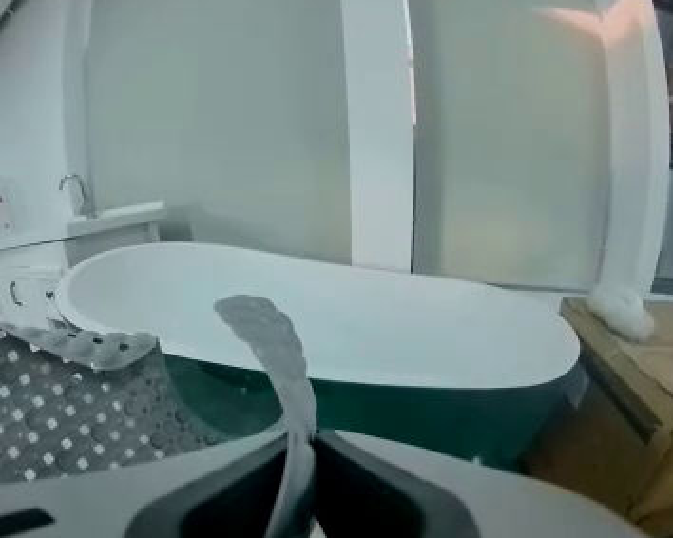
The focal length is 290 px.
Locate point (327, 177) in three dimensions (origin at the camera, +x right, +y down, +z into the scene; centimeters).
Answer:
(-3.1, -36.8, 114.2)

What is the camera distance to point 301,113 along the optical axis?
109.2 cm

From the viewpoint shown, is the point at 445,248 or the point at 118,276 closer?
the point at 118,276

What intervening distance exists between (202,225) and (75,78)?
131.3 cm

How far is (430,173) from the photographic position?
3.455ft

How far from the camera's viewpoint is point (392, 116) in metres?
0.89

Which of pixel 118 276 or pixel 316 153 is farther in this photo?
pixel 316 153

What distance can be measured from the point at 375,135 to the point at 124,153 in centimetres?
136.9

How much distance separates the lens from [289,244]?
125.3 cm

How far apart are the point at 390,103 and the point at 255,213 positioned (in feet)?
2.35

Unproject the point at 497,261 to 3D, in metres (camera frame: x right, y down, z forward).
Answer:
(0.635, -0.035, 1.080)

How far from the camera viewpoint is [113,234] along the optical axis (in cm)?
90.9

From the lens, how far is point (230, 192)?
124.6cm

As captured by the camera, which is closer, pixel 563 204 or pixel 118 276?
pixel 118 276

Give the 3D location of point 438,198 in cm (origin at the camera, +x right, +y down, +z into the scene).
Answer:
(38.8, -26.8, 107.1)

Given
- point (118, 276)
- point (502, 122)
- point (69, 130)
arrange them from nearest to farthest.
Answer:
point (118, 276), point (502, 122), point (69, 130)

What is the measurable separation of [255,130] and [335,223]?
1.741ft

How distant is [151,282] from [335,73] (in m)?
1.04

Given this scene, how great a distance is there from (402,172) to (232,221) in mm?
786

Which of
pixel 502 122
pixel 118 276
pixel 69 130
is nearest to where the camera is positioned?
pixel 118 276

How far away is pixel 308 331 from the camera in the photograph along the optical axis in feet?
3.22

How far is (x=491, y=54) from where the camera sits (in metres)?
0.88

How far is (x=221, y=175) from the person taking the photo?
1.23m
